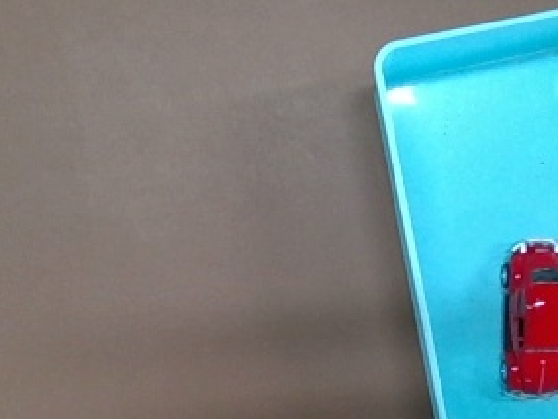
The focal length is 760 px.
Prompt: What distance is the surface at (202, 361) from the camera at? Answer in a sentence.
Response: The surface at (202, 361) has a depth from the camera of 549 mm.

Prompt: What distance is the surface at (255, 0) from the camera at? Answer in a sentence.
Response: The surface at (255, 0) has a depth from the camera of 545 mm.

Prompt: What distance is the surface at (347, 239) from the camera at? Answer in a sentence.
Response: The surface at (347, 239) has a depth from the camera of 545 mm.

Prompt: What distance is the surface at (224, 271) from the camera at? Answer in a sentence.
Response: The surface at (224, 271) has a depth from the camera of 548 mm.

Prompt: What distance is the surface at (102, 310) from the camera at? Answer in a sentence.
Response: The surface at (102, 310) has a depth from the camera of 551 mm.

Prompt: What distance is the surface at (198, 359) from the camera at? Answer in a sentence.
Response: The surface at (198, 359) has a depth from the camera of 549 mm.

